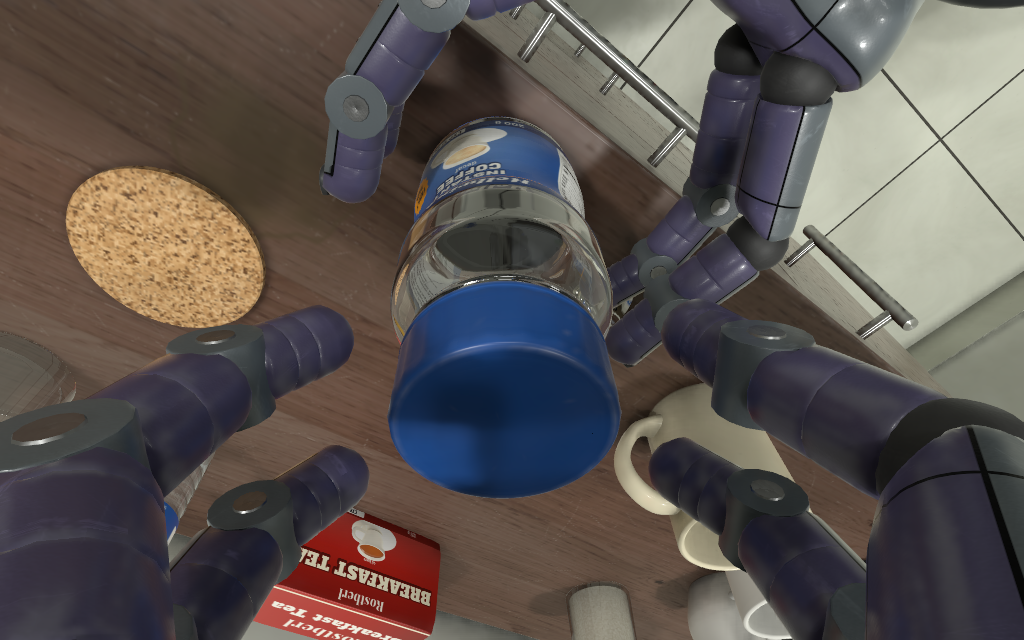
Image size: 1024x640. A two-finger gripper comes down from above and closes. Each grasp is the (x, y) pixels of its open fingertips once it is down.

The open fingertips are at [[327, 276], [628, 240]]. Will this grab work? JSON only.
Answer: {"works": false, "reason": "slips"}

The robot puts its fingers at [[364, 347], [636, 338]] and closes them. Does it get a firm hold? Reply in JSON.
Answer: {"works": true}

